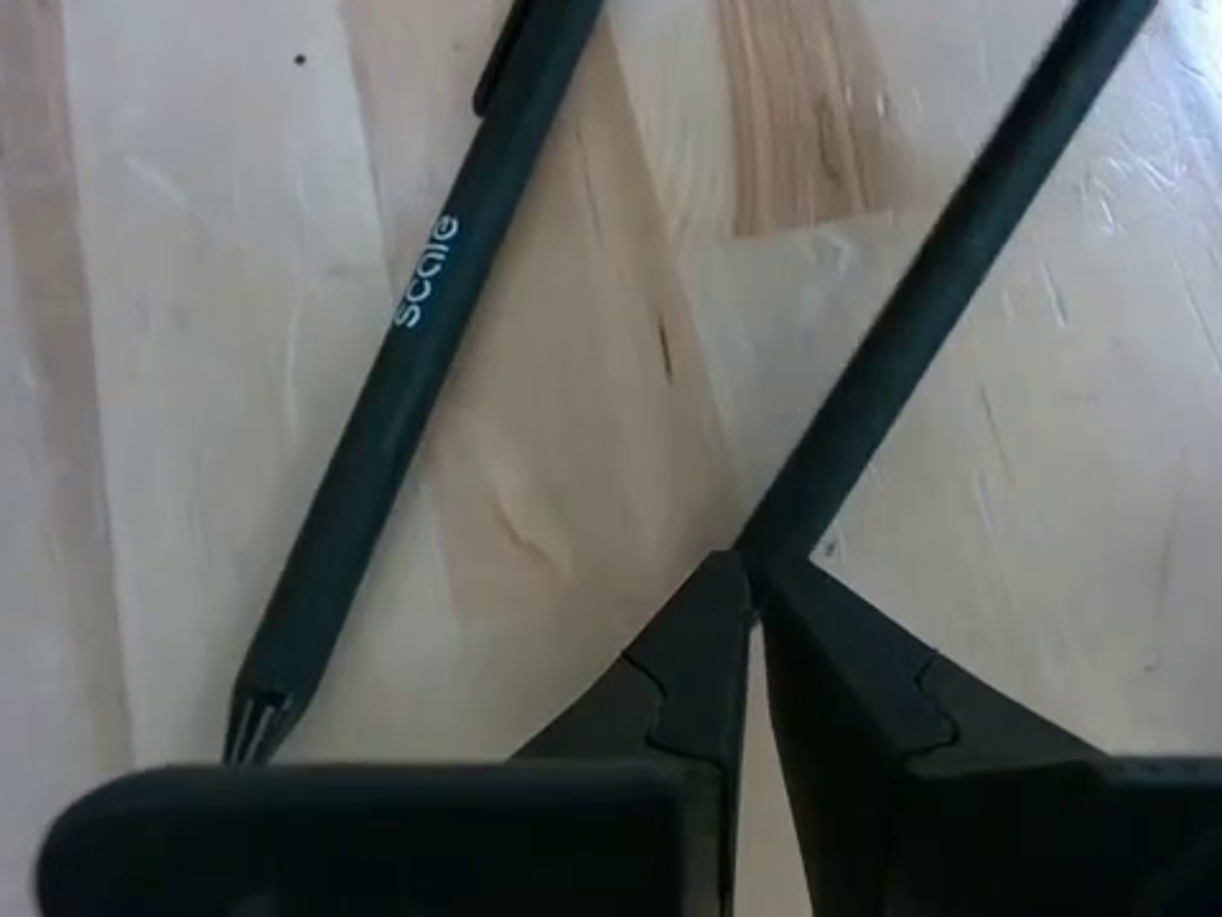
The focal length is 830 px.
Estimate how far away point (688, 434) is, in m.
0.124
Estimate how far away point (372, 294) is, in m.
0.125
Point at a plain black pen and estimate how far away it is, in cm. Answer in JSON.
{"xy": [963, 243], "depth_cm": 12.3}
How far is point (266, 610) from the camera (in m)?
0.113
